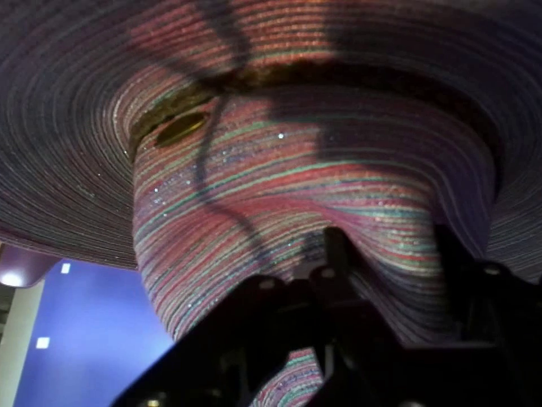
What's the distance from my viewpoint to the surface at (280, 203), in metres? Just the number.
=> 0.150
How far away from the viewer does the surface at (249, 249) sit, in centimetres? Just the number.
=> 15.4
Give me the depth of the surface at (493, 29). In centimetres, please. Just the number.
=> 12.7
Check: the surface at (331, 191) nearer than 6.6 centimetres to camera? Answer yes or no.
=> no
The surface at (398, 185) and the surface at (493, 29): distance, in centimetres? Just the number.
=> 5.8
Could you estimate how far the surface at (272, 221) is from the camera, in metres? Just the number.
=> 0.153
